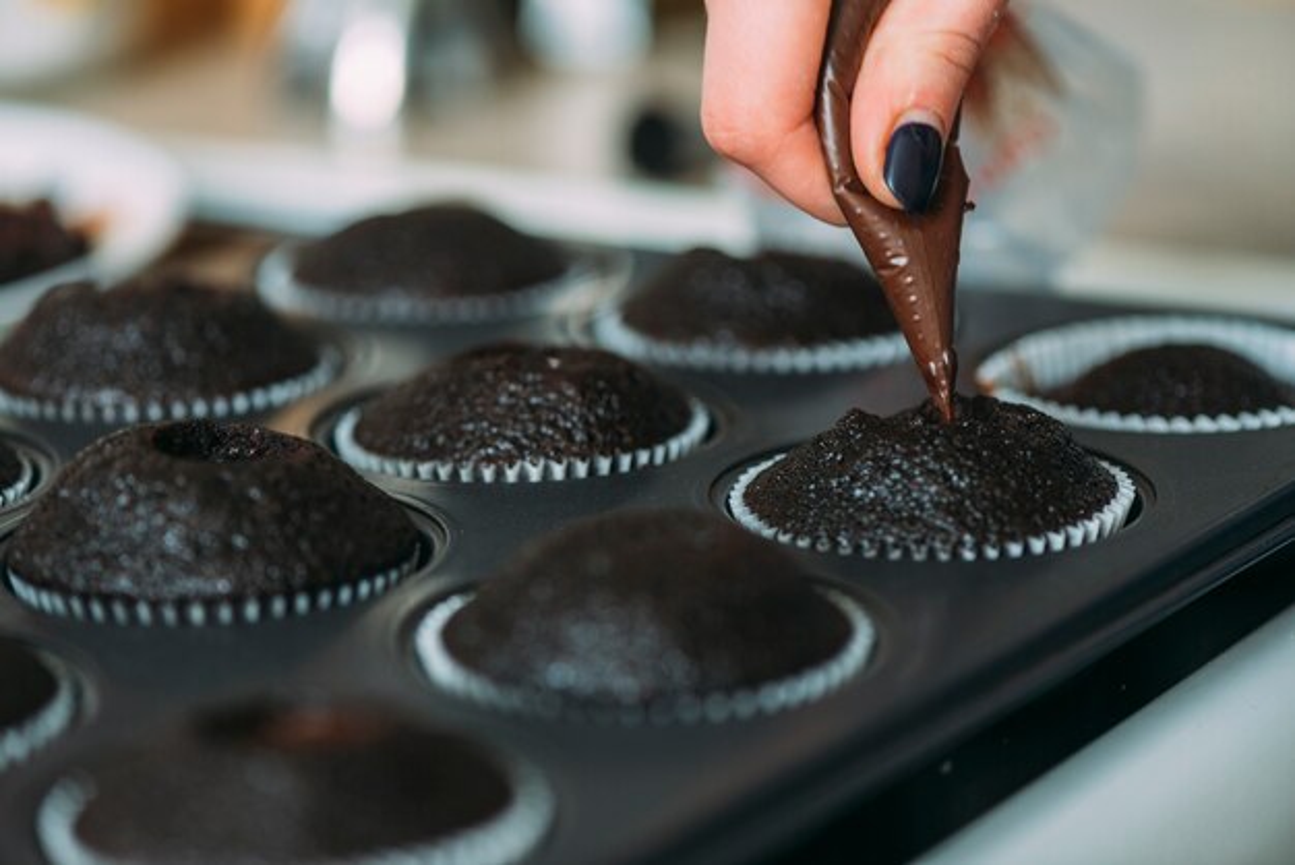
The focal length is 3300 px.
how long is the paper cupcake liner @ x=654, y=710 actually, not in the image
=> About 6.7cm, I think.
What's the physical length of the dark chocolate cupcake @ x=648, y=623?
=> Roughly 6.9cm.
